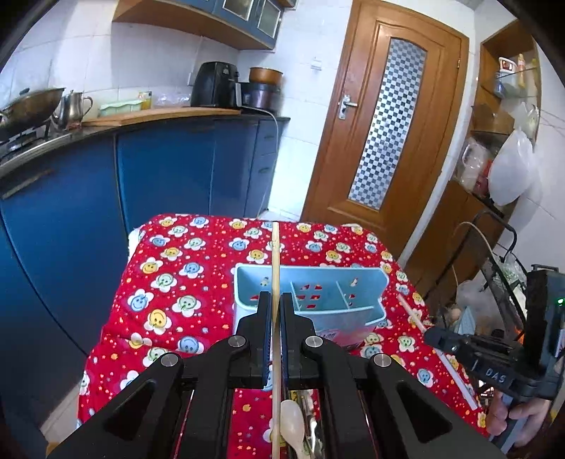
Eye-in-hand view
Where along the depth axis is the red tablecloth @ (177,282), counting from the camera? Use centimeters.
31.6 cm
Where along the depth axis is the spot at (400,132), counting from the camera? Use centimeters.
115.0 cm
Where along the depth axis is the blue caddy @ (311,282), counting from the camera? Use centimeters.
26.3 cm
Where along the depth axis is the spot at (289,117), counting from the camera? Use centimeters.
138.9 cm
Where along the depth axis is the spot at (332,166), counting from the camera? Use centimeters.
144.8 cm
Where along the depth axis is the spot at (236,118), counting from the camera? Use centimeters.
86.7 cm
